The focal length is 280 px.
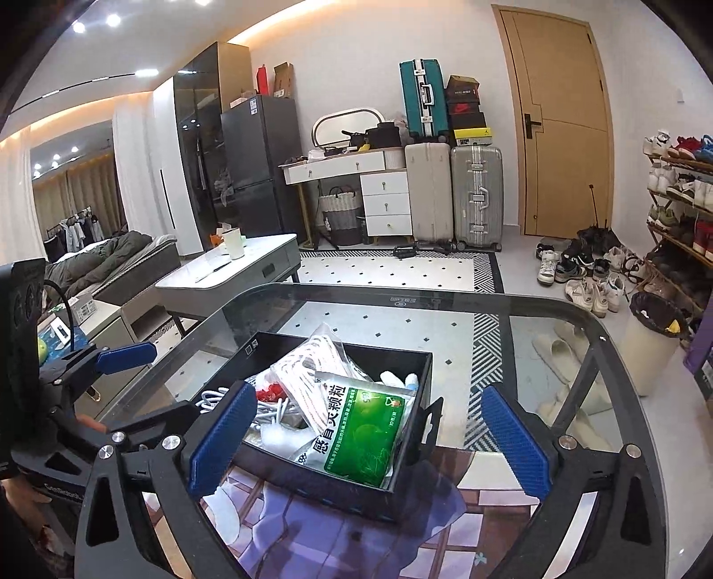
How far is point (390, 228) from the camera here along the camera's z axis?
1.927 meters

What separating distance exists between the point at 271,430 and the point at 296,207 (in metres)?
2.298

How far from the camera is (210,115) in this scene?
5.903ft

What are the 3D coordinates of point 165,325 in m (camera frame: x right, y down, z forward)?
(-1.313, 0.114, 1.399)

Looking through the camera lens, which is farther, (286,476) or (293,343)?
(293,343)

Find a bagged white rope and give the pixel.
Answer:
[313,369]

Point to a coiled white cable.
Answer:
(208, 397)

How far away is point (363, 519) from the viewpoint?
15.6 cm

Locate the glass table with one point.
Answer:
(534, 312)

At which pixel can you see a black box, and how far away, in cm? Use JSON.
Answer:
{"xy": [339, 487], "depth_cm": 13.1}

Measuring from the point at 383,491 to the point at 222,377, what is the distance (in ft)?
0.572

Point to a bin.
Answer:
(649, 339)

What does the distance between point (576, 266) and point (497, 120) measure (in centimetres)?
130.8

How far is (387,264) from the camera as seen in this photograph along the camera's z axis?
5.647 feet

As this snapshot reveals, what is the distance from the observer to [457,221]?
172.1cm

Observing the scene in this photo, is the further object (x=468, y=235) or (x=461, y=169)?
(x=468, y=235)

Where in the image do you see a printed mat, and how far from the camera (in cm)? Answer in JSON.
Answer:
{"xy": [333, 534], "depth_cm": 14.6}

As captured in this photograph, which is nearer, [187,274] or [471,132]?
[187,274]

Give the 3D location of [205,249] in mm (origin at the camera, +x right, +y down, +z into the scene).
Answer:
(-1866, -662, 2645)

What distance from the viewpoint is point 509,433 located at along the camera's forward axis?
7.8 centimetres

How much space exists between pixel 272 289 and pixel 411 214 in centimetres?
149.2

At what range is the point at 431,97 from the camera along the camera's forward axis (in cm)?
135.0

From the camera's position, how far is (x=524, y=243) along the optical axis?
1816mm
